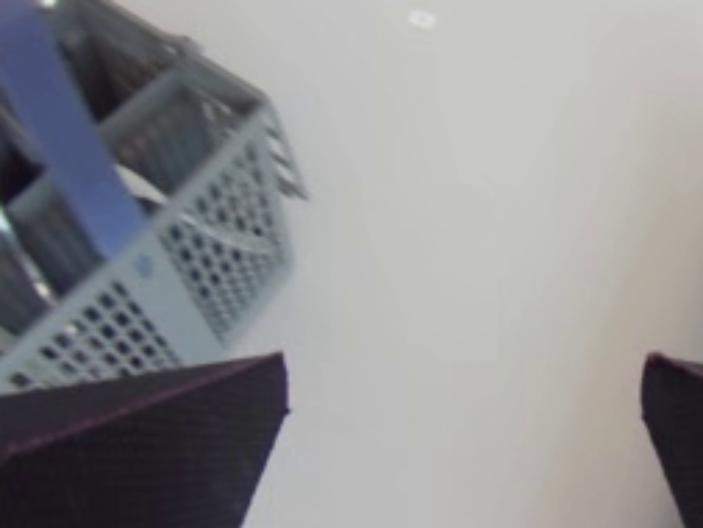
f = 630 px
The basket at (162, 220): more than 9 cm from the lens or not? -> Yes
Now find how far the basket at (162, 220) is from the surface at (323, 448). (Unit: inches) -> 5.1 in
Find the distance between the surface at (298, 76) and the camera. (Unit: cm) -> 40.1 cm
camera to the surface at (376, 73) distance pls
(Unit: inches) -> 15.7 in
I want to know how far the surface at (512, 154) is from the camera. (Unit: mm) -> 357 mm
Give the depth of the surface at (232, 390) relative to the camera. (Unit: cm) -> 9.0 cm
